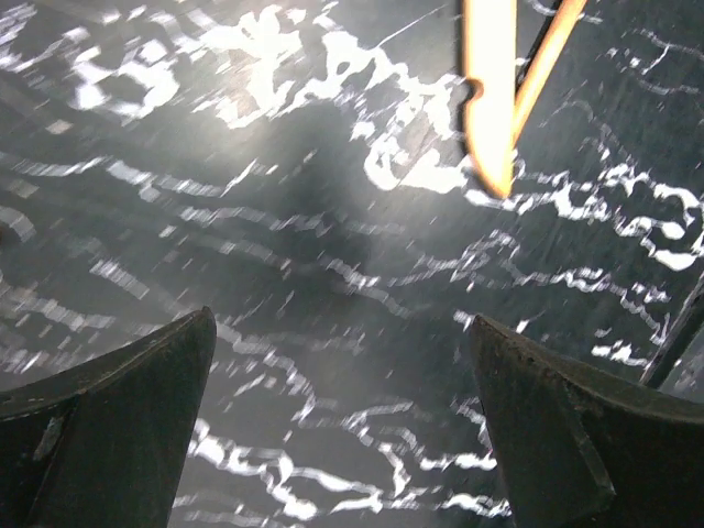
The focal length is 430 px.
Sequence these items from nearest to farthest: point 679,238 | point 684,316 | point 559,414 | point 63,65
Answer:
point 559,414 < point 63,65 < point 679,238 < point 684,316

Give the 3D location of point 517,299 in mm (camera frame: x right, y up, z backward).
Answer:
(99, -19, -244)

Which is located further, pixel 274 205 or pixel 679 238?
pixel 679 238

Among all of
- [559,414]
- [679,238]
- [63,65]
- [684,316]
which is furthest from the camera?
[684,316]

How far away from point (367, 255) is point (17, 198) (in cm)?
16.7

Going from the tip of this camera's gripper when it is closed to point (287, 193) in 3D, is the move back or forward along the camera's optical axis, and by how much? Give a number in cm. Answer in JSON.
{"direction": "forward", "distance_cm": 6.1}

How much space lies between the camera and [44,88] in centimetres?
18.3

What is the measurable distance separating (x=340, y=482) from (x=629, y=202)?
23.6 centimetres

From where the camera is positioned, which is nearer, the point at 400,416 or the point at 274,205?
the point at 274,205

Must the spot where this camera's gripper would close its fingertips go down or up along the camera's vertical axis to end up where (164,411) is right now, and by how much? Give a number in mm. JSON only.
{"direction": "down", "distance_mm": 18}

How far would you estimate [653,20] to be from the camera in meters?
0.205

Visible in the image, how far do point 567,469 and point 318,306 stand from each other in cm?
16.0

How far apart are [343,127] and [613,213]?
0.511 feet

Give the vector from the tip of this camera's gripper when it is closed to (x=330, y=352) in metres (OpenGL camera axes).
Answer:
(-0.006, -0.029, -0.091)

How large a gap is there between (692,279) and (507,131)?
0.160 meters

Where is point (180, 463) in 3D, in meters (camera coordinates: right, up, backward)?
(-0.046, -0.056, -0.121)

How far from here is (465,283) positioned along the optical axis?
23.7cm

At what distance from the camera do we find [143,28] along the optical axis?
0.181 meters

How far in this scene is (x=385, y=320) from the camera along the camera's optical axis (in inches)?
9.38

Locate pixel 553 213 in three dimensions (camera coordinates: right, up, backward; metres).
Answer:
(0.113, 0.028, -0.231)

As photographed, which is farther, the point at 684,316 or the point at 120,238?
the point at 684,316

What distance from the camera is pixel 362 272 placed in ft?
0.747

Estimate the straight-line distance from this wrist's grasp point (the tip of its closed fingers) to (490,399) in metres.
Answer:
0.054

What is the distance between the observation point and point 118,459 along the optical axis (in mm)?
88

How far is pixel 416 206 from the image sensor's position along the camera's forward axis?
0.220 meters

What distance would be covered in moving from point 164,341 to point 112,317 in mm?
129

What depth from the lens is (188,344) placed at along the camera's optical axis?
0.126m
